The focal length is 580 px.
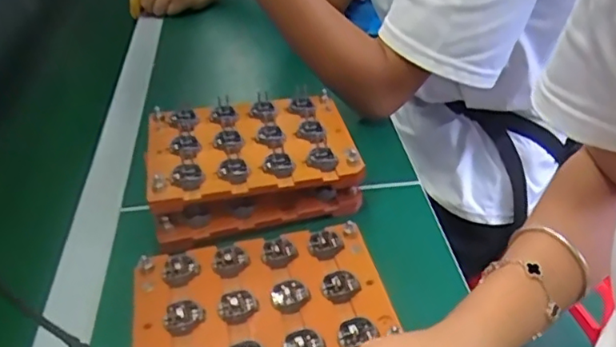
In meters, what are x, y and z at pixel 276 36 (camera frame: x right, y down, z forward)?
(-0.054, -0.239, 1.035)

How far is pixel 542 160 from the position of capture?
76.6 centimetres

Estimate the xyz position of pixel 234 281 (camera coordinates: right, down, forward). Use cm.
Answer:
(-5.8, 8.7, 46.8)

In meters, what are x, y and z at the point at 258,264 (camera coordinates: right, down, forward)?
(-0.041, 0.075, 0.481)

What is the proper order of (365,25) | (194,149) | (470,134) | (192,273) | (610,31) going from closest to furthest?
(610,31), (192,273), (194,149), (470,134), (365,25)

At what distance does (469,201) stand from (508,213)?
61mm

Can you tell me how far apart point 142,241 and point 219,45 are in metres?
0.482

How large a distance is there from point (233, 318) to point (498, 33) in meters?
0.380

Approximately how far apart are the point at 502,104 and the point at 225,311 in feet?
1.487

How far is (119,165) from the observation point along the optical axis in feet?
3.565

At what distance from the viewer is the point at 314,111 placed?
608 millimetres

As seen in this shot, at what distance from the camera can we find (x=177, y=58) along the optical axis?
90.8 cm

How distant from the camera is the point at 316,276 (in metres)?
0.463

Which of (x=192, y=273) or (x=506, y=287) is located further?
(x=192, y=273)

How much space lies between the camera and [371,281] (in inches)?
18.12

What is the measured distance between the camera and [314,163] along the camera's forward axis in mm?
528

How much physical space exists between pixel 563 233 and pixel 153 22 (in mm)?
786

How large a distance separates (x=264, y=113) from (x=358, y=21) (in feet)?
2.424

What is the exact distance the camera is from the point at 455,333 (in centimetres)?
30.9

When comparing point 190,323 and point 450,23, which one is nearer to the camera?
point 190,323

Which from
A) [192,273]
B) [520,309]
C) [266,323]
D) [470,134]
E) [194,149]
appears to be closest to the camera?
[520,309]

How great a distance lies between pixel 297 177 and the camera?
515mm

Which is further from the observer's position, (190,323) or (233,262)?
(233,262)
